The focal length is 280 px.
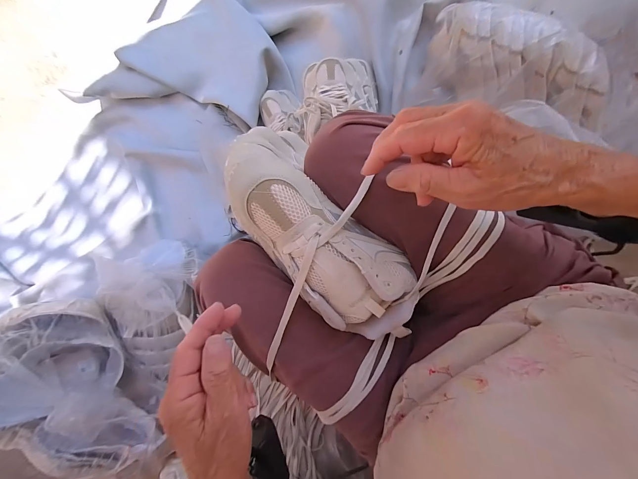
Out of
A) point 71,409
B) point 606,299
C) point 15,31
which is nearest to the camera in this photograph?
point 606,299

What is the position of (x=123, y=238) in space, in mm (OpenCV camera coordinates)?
(-575, -2, 818)

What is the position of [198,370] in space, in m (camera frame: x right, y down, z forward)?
(-0.094, 0.102, 0.216)

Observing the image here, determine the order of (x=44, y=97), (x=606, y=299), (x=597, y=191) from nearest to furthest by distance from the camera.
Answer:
(x=597, y=191) → (x=606, y=299) → (x=44, y=97)

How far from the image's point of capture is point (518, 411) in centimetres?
20.7

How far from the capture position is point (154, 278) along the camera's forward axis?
59.7 centimetres

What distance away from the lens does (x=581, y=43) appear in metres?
0.489

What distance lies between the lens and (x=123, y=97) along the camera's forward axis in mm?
752

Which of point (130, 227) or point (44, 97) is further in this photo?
point (44, 97)

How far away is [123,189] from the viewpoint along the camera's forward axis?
31.99 inches

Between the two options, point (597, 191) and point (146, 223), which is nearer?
point (597, 191)

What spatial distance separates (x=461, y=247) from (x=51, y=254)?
1133 millimetres

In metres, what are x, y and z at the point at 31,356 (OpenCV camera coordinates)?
(-0.547, 0.222, 0.528)

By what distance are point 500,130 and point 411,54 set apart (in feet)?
1.923

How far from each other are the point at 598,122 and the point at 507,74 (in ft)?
0.640

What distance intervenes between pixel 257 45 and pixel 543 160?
738 millimetres

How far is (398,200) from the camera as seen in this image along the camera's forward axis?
0.880ft

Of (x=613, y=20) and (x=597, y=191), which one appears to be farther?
(x=613, y=20)

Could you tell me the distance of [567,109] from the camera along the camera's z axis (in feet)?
1.772

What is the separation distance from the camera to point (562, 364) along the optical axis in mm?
218

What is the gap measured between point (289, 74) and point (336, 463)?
2.960ft

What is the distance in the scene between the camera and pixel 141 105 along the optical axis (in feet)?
2.498

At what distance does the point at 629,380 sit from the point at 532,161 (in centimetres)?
16.2
